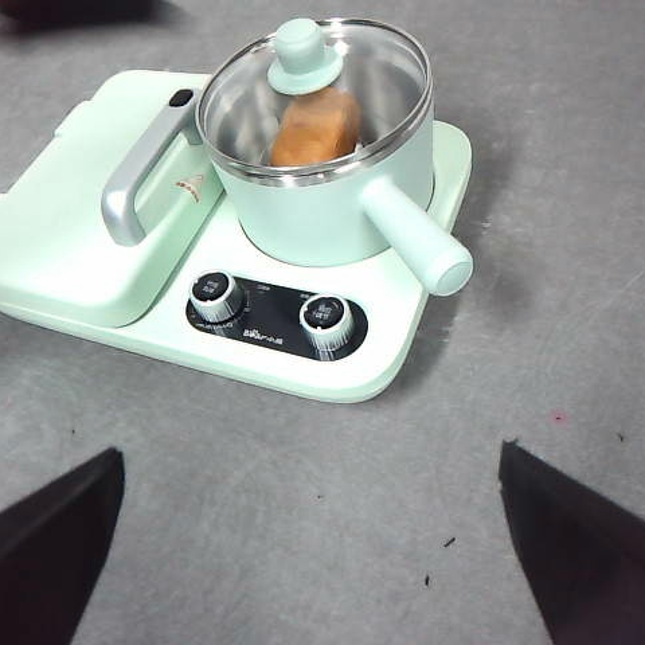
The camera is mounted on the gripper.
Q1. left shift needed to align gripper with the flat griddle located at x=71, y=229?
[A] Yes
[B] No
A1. A

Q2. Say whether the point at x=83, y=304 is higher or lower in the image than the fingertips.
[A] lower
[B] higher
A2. B

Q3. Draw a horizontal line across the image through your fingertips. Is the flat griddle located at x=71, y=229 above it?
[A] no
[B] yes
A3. B

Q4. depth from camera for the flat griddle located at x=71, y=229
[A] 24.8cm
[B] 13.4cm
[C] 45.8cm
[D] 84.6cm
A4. C

